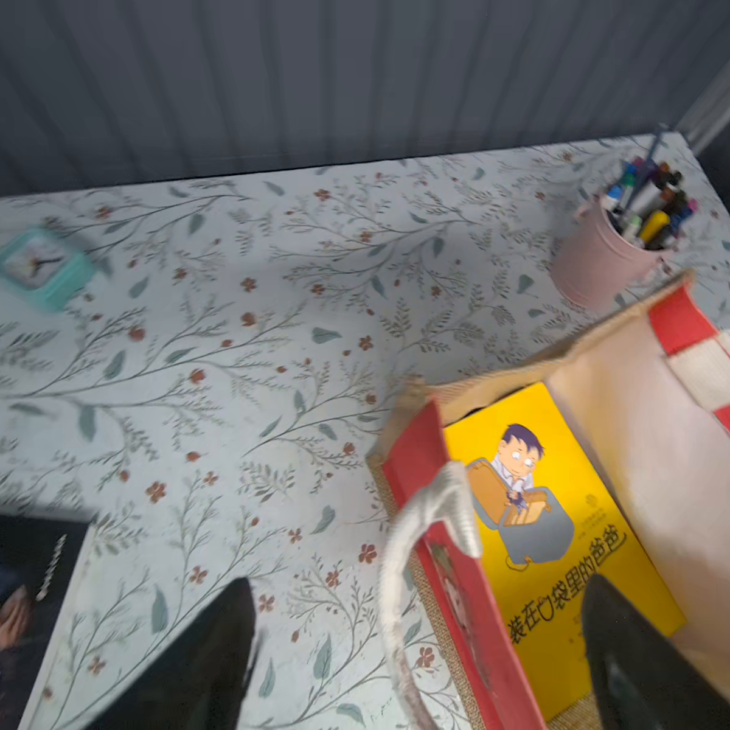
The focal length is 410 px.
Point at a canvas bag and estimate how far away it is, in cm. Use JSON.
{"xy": [676, 419], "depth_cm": 27.6}
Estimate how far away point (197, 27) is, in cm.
37.3
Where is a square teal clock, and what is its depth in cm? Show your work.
Position in the image: (39, 264)
Opposite edges: (22, 296), (57, 236)
Apparent span = sqrt((57 - 22)^2 + (296 - 236)^2) = 69 px
True span ≈ 6.4 cm
Depth = focal length * true span / apparent span = 410 * 6.4 / 69 = 38.0 cm
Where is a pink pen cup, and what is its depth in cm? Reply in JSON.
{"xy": [599, 262], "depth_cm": 45.7}
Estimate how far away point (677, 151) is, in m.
0.663
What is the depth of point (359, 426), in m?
0.419
